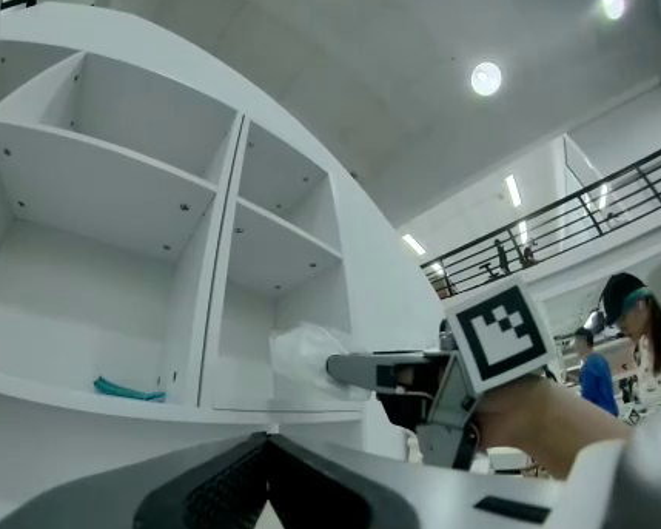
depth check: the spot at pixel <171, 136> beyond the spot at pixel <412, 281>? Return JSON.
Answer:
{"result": false}
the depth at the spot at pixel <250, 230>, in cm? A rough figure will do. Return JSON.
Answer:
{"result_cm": 41}
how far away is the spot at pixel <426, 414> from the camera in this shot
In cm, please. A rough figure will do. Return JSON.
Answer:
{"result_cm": 17}
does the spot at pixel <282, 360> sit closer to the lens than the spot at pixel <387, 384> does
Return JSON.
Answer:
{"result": false}
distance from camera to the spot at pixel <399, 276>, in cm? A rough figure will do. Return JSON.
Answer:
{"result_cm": 157}
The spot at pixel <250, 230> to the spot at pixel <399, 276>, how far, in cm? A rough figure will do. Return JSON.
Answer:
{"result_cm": 131}
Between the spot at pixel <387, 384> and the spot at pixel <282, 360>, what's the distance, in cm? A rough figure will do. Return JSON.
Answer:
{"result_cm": 12}
